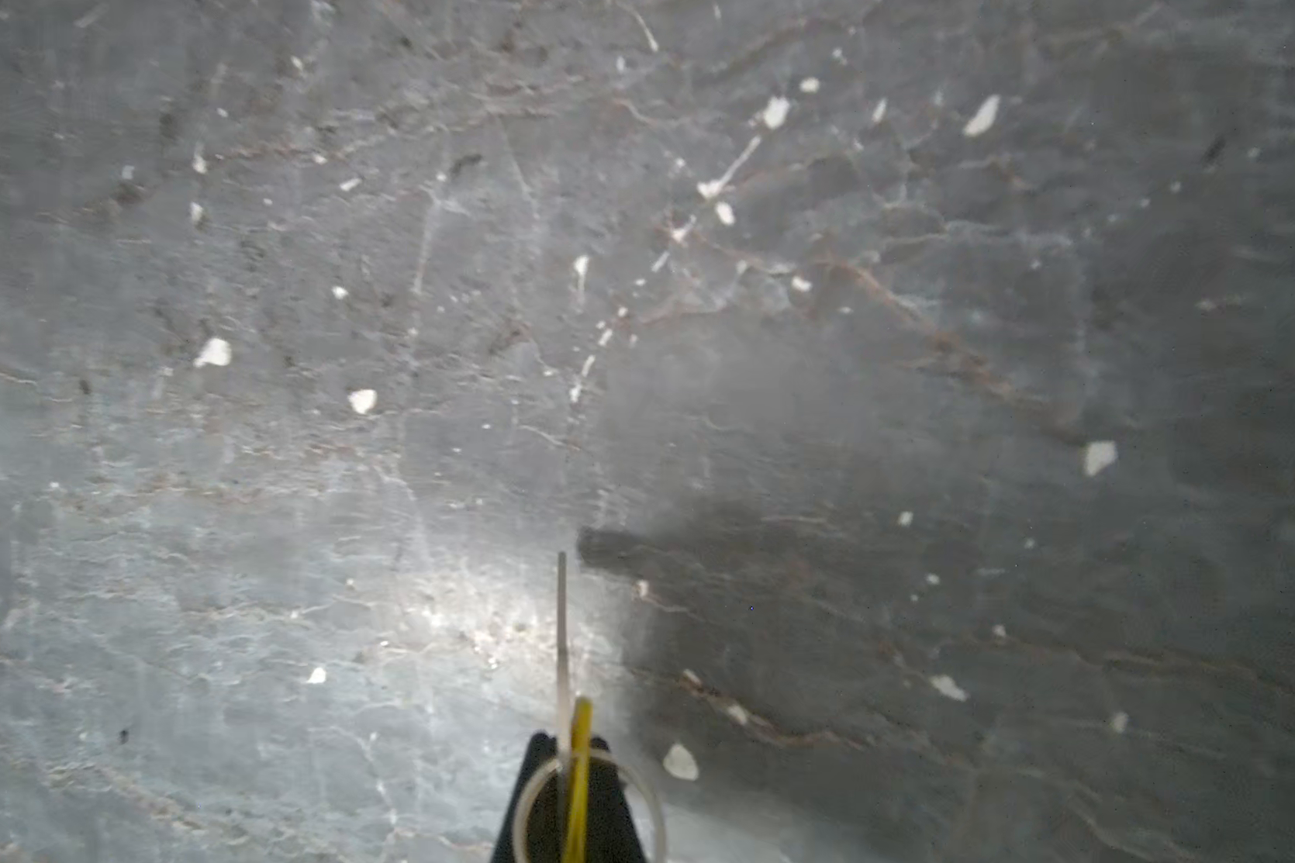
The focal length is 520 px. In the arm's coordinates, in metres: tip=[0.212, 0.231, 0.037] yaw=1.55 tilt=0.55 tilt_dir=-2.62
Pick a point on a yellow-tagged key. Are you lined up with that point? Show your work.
Yellow-tagged key: at (561, 625)
Spot straight below the gripper: (601, 694)
Error right in the image ≈ -0.009 m
Error up in the image ≈ 0.014 m
Image right, in the arm's axes = (cos(yaw), sin(yaw)) = (cos(1.55), sin(1.55)) = (0.021, 1.000)
Image up, in the arm's axes = (-sin(yaw), cos(yaw)) = (-1.000, 0.021)
Move = error right × image right + error up × image up = -0.009 × (0.021, 1.000) + 0.014 × (-1.000, 0.021) = (-0.014, -0.009) m
Goal = tip + move = (0.212, 0.231) + (-0.014, -0.009) = (0.198, 0.222) m
Distance to move = √((-0.014)² + (-0.009)²) = 0.017 m
Lined up (within 0.02 m)? 0.017 < 0.02, so yes
